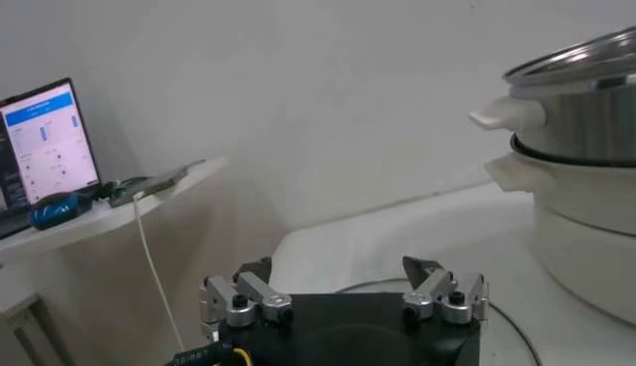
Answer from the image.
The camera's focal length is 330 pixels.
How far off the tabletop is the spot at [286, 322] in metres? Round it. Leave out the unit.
0.17
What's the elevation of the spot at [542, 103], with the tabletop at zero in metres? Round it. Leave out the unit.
0.19
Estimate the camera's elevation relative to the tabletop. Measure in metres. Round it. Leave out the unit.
0.25
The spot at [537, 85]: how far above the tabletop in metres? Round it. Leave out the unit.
0.21
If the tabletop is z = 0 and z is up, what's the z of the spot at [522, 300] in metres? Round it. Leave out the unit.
0.00
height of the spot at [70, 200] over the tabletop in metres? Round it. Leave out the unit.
0.23
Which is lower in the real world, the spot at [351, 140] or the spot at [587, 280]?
spot at [587, 280]
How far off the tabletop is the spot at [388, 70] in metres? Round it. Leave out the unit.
0.26
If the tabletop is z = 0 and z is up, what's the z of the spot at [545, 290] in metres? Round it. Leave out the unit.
0.00
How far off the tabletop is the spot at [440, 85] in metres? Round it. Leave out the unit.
0.21
